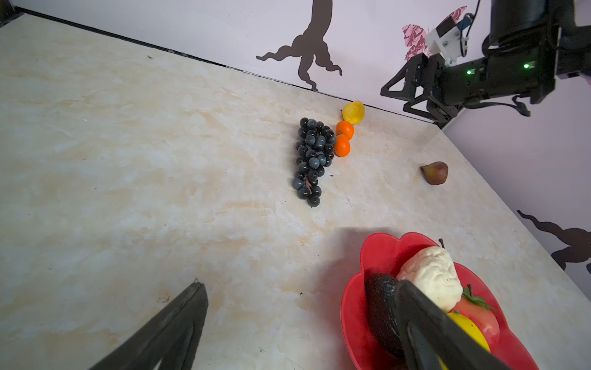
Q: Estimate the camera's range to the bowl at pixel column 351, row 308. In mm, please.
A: Estimated at 220 millimetres.
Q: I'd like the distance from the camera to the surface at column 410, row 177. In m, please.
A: 0.49 metres or so.
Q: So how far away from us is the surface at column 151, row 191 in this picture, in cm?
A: Roughly 26 centimetres.
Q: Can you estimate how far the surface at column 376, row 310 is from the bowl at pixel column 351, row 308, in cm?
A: ~4 centimetres
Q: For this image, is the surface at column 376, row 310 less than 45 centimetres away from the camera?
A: Yep.
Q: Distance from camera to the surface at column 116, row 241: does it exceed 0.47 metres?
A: Nope.
